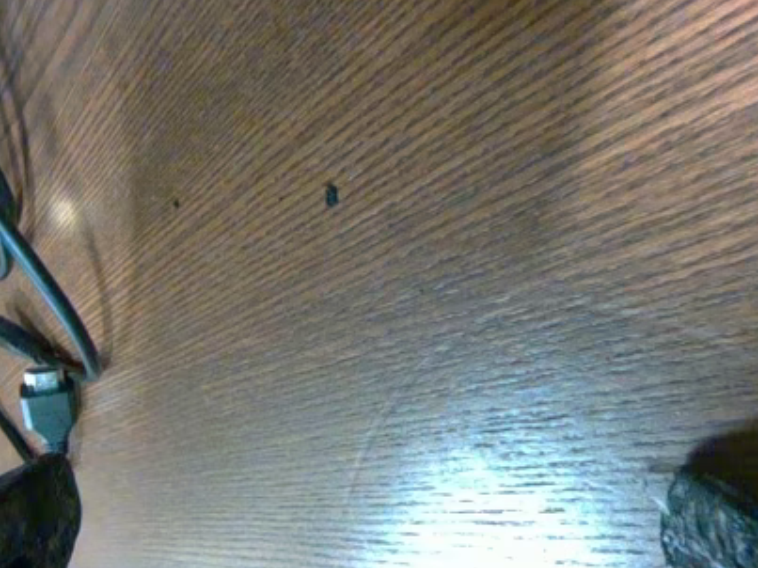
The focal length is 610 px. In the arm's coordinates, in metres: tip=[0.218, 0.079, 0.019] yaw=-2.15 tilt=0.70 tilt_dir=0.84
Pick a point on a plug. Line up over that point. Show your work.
Plug: pixel (47, 390)
Going straight down, the gripper lands at: (488, 403)
Error right in the picture ~ -0.216 m
Error up in the picture ~ -0.078 m (as if seen from straight overhead; perspective puts the point's pixel above the landing spot)
Picture right, in the arm's axes = (cos(yaw), sin(yaw)) = (cos(-2.15), sin(-2.15)) = (-0.547, -0.837)
Picture up, in the arm's axes = (-sin(yaw), cos(yaw)) = (0.837, -0.547)
Move = error right * picture right + error up * picture up = -0.216 * (-0.547, -0.837) + (-0.078) * (0.837, -0.547) = (0.053, 0.223) m
Goal = tip + move = (0.218, 0.079) + (0.053, 0.223) = (0.271, 0.302) m
Length of the move = sqrt(0.053**2 + 0.223**2) = 0.229 m
Lined up already (within 0.02 m)? 0.229 >= 0.02, so no
